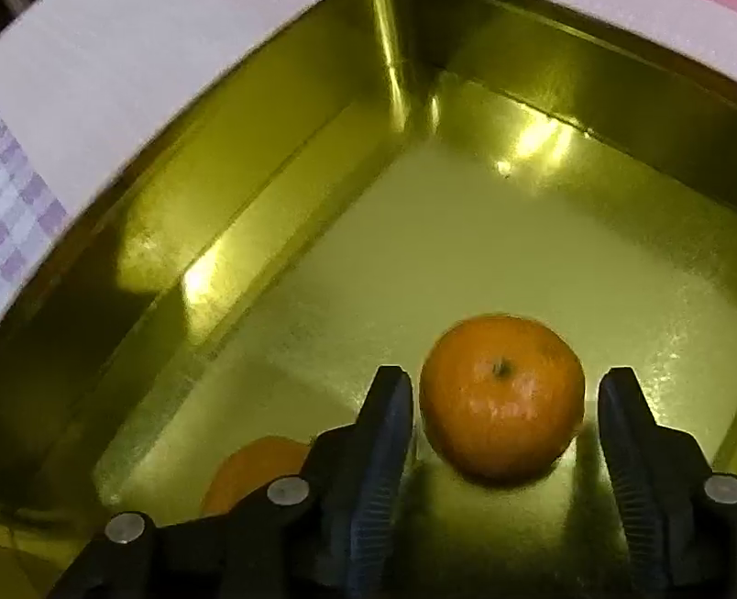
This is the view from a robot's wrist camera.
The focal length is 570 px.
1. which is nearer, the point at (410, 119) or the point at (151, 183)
That would be the point at (151, 183).
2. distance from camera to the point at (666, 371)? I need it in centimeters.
13.5 cm.
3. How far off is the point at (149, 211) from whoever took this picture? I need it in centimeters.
15.4 cm from the camera.
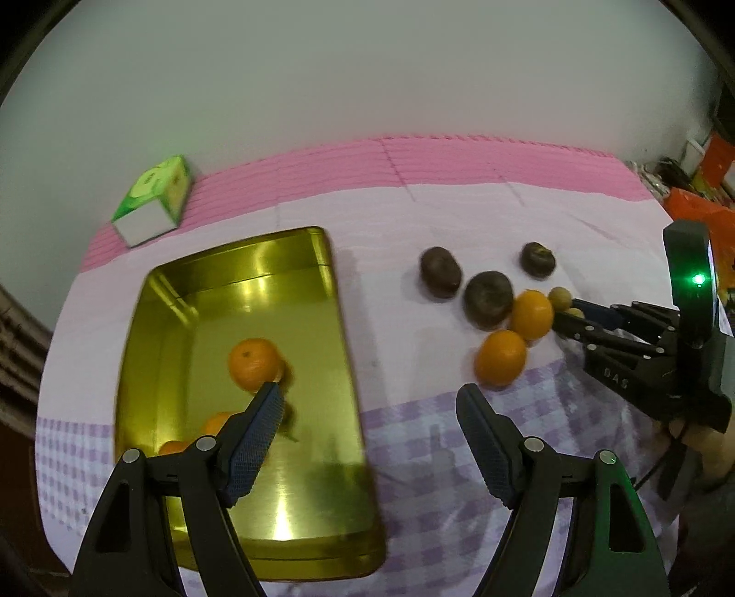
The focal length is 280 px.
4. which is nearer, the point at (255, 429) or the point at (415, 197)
That would be the point at (255, 429).
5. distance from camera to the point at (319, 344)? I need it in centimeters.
21.0 cm.
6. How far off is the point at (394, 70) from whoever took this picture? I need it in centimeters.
29.8 cm from the camera.
